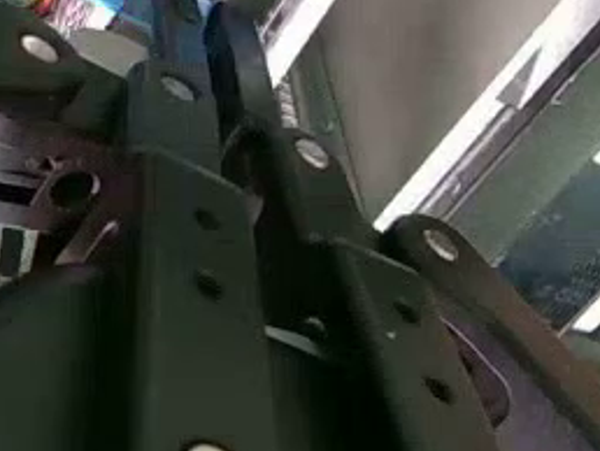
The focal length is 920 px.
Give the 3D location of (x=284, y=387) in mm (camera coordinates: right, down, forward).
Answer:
(-2, 15, 92)

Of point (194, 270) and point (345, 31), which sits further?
point (345, 31)

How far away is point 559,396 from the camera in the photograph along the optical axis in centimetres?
11.2

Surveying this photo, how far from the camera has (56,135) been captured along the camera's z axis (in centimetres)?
10.5

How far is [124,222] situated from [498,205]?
0.137m

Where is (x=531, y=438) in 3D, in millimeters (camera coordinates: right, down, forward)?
(25, 23, 113)

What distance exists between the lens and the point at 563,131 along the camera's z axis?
0.656 feet

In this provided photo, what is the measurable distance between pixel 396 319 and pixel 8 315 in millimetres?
40

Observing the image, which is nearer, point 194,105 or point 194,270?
point 194,270

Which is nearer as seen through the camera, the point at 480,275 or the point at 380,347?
the point at 380,347

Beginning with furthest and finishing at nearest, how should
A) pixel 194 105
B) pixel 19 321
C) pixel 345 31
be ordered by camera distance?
pixel 345 31
pixel 194 105
pixel 19 321

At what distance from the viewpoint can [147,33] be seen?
0.135 meters

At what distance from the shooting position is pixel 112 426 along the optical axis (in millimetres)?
69

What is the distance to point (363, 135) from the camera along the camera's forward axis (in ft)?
0.955

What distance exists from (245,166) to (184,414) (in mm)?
64

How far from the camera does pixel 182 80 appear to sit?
123mm

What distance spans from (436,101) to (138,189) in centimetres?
17.6

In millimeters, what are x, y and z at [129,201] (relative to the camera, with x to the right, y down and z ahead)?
(-17, -2, 92)

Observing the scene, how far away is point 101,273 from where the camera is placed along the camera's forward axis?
0.288ft

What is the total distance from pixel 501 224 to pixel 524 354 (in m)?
0.105

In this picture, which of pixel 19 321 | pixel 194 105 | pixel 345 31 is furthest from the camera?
pixel 345 31

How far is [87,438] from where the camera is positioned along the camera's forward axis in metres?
0.072

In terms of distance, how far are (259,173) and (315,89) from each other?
8.07 inches
